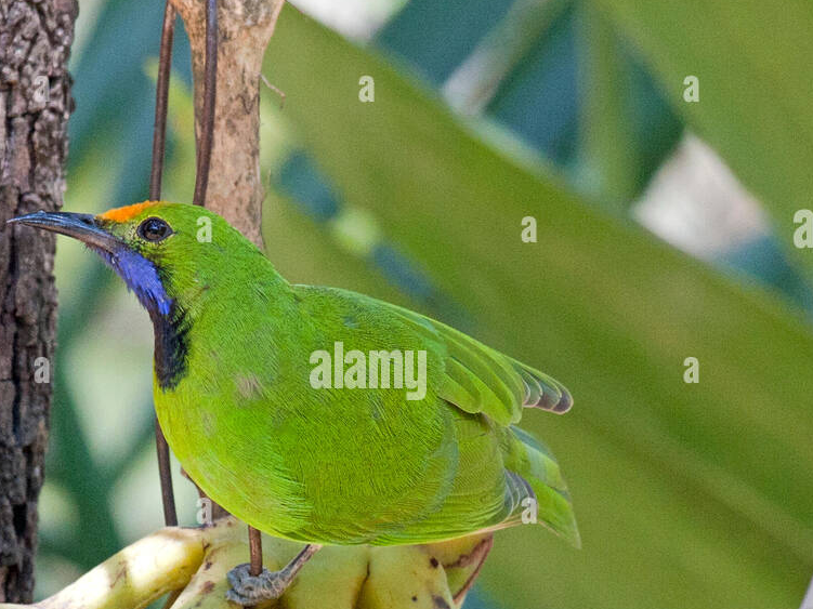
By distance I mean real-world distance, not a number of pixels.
[request] Say how far point (264,437) is from point (446,373). No need to be exact.
[reply] 2 inches
[request] the depth at point (337,491)?
1. 19 inches
2. 9 inches
3. 5 inches
4. 40 inches
[reply] 1.
[request] In this image, is the green bird over 9 inches away from the camera?
1. Yes
2. No
[reply] 1.
[request] Estimate the distance that separates point (115,585) and the green bird at pixel (325,397).
1. 6 inches
2. 3 inches
[reply] 2.
[request] the depth at point (264,437)?
1. 19 inches
2. 30 inches
[reply] 1.
[request] Depth reading at point (115,585)?
1. 21 inches
2. 9 inches
3. 14 inches
[reply] 1.
[request] Estimate the distance between the camera and point (446,373).
1. 12 inches
2. 7 inches
3. 21 inches
[reply] 3.
